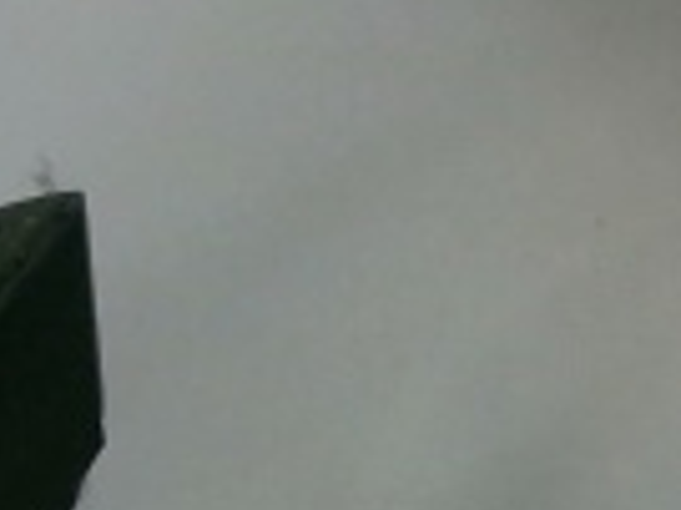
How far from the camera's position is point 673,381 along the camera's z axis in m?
0.180

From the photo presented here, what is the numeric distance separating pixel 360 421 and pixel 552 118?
7.6cm

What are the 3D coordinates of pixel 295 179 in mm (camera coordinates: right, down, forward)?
(-8, -14, 204)

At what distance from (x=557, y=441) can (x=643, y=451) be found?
0.014 meters

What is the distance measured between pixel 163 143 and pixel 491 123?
63 mm

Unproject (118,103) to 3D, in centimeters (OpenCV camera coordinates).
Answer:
(-4.3, -3.0, 21.5)

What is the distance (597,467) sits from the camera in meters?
0.170

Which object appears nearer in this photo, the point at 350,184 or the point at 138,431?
the point at 138,431

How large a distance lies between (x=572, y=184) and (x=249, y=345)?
68mm

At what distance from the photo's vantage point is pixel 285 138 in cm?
21.0

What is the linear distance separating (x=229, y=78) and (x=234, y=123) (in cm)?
1.2

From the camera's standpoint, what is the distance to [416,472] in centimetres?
17.0

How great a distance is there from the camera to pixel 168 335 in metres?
0.184

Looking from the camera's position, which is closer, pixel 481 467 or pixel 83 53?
pixel 481 467

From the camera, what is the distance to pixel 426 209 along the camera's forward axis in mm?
200

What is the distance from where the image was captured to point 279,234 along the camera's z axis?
0.645 ft

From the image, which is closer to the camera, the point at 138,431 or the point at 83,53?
the point at 138,431

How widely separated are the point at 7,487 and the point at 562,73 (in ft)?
0.538

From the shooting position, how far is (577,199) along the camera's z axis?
0.662 feet

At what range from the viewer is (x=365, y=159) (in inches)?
8.14

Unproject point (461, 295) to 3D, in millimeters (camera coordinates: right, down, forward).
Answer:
(21, 7, 189)
